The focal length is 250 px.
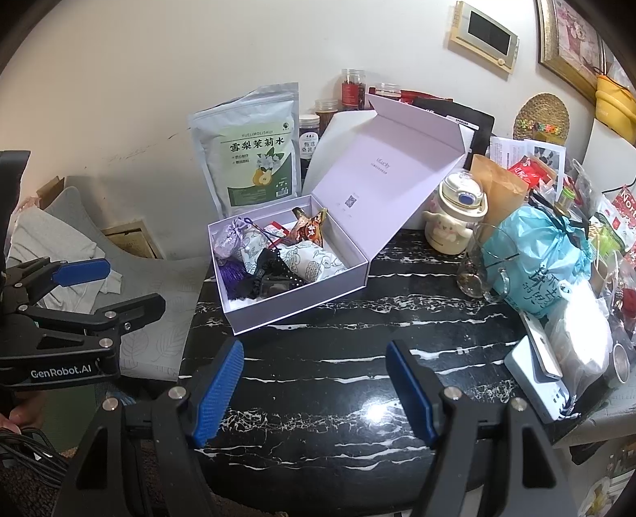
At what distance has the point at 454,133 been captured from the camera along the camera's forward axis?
0.27 meters

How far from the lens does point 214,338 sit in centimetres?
32.4

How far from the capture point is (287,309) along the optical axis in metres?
0.35

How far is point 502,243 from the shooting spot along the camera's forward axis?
31.3 cm

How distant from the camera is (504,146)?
41.8 centimetres

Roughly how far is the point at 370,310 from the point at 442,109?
44.4cm

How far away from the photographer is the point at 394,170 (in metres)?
0.36

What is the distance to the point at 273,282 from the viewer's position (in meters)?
0.38

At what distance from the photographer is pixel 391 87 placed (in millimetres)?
427

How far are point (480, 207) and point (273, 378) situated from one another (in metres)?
0.41

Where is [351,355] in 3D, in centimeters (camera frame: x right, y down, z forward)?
(4.5, 12.8, 31.2)

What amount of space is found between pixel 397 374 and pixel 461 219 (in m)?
0.34

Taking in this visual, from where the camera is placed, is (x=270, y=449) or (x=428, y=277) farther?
(x=428, y=277)

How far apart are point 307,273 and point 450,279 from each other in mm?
248

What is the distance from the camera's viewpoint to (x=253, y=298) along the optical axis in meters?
0.38

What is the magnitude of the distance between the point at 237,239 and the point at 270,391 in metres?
0.25

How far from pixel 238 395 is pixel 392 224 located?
31.4cm

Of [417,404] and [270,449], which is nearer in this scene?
[417,404]

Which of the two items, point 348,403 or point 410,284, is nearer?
point 348,403

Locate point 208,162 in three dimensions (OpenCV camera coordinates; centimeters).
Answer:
(-21.5, -19.3, 43.4)

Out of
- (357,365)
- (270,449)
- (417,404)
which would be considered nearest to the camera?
(417,404)

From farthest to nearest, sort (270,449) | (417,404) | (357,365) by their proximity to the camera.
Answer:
(357,365), (270,449), (417,404)

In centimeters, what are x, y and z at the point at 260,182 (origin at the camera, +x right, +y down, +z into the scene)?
(-11.6, -15.5, 48.4)
